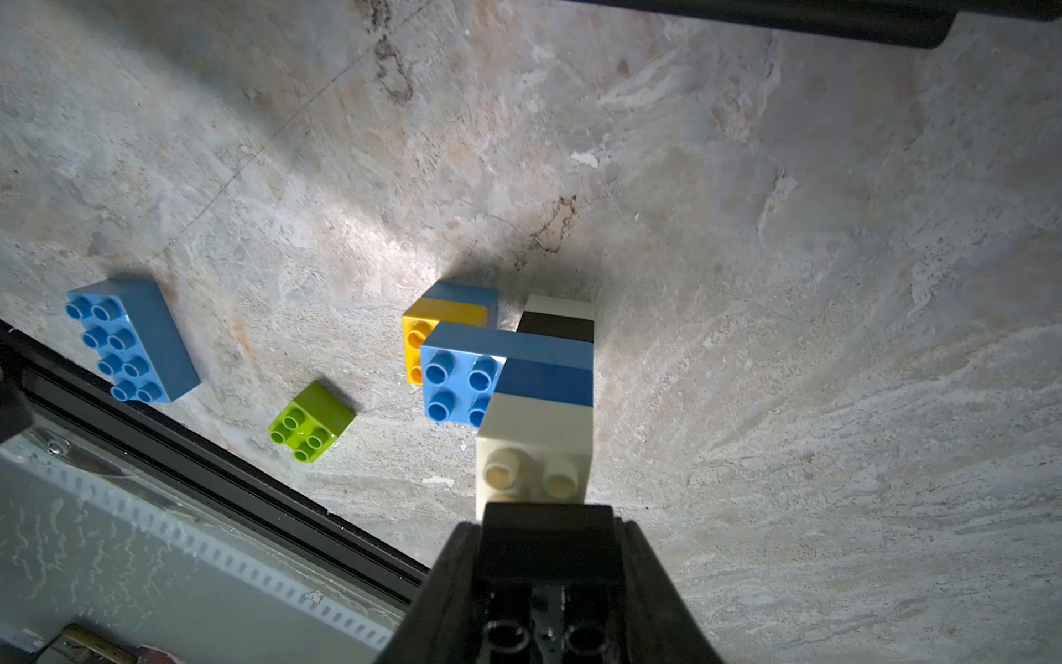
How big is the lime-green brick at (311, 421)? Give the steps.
Real size ≈ 3.8 cm
Edges: (289, 447), (333, 397)
Size in pixels = √((333 − 289)² + (447 − 397)²) = 67 px
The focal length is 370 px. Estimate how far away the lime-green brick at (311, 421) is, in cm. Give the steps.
Distance from the camera = focal length × real size / size in pixels = 370 × 3.8 / 67 = 21.0 cm
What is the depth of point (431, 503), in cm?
26.9
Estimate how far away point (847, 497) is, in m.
0.233
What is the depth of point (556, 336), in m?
0.151
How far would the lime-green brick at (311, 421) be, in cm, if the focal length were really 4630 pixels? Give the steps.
Distance from the camera = focal length × real size / size in pixels = 4630 × 3.8 / 67 = 262.6 cm
